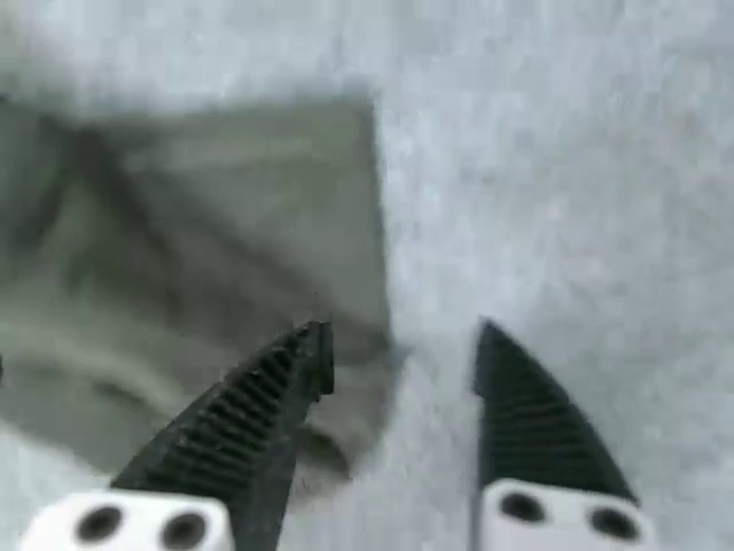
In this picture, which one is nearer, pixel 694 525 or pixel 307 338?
pixel 307 338

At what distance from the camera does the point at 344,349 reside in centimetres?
19.4

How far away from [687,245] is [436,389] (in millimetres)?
99

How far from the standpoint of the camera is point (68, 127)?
16.2 centimetres

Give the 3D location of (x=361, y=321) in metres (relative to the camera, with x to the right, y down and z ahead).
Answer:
(0.000, 0.019, 0.188)

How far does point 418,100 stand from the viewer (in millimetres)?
154

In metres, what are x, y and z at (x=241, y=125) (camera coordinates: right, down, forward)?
(-0.036, -0.044, 0.159)

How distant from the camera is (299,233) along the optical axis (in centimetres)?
17.5

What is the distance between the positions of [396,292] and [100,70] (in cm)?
11.5

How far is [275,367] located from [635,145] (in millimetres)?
124

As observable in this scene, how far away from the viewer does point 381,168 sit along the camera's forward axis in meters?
0.164

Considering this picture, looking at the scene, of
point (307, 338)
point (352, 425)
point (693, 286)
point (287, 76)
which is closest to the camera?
point (307, 338)

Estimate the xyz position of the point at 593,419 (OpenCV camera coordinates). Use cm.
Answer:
(9.0, 5.8, 20.3)

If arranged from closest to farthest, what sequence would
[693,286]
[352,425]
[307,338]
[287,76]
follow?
1. [307,338]
2. [287,76]
3. [693,286]
4. [352,425]

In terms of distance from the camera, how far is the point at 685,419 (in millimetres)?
201

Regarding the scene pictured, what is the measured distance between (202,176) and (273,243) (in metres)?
0.031

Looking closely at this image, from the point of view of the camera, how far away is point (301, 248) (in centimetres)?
17.7

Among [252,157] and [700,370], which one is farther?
[700,370]

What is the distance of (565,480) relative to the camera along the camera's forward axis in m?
0.083

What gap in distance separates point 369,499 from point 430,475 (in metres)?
0.030

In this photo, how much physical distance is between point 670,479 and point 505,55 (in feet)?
0.603

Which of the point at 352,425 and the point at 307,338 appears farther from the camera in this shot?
the point at 352,425

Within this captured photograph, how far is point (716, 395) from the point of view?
19.6 centimetres
